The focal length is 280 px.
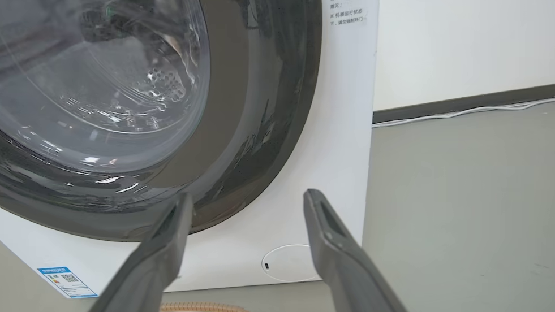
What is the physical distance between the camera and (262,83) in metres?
0.257

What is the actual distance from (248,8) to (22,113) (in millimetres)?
305

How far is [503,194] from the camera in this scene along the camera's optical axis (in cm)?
64.9

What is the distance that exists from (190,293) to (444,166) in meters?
0.687

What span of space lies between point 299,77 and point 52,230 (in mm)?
421

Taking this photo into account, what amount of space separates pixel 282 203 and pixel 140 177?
191mm

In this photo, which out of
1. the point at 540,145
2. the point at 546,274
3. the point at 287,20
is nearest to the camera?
the point at 287,20

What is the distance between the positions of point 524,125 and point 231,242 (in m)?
0.918

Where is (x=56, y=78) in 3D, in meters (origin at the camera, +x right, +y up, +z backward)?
(-0.257, 0.092, -0.295)

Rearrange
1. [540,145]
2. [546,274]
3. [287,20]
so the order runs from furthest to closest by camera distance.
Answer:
1. [540,145]
2. [546,274]
3. [287,20]

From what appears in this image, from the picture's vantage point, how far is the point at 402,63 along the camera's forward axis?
87.4 centimetres

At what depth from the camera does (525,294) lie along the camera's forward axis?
463 millimetres

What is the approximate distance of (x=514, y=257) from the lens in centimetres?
52.0

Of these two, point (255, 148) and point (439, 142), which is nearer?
point (255, 148)

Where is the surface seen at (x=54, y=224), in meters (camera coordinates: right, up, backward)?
(-0.297, -0.091, -0.328)

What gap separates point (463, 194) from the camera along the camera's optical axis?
0.664 m

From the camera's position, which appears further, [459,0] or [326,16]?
[459,0]

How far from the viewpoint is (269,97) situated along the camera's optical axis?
0.262 meters

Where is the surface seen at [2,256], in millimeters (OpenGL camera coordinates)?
(-768, -279, -652)

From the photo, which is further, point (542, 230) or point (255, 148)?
point (542, 230)

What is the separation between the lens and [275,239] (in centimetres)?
42.9

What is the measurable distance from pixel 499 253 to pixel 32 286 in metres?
0.993

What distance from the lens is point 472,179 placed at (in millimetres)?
703
